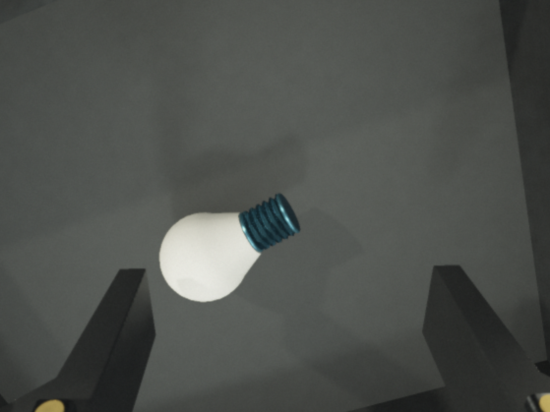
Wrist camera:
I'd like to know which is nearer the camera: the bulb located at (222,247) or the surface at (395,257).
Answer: the bulb located at (222,247)
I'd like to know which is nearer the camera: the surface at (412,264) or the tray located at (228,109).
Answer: the tray located at (228,109)
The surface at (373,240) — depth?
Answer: 0.163 meters
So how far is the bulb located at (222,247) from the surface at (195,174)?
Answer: 0.028 meters
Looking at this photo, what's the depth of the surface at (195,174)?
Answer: 0.151 meters
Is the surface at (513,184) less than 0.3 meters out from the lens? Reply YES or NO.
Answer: YES
